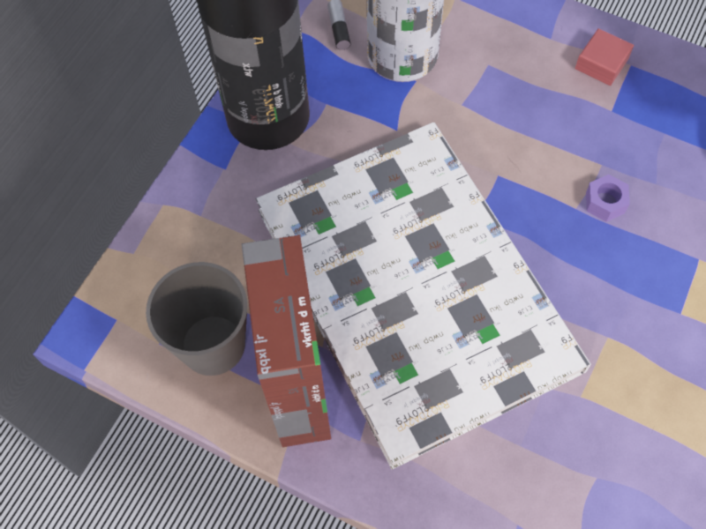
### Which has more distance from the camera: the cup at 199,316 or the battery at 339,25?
The battery

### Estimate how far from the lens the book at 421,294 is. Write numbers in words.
Seven hundred twenty-two millimetres

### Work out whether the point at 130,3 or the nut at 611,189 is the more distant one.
The point at 130,3

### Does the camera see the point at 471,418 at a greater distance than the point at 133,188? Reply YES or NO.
NO

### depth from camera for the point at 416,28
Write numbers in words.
Seven hundred sixty-nine millimetres

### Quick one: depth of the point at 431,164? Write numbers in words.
Seven hundred seventy-five millimetres

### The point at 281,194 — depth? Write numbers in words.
Seven hundred sixty-five millimetres

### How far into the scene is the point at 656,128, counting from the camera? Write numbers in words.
Eight hundred eleven millimetres

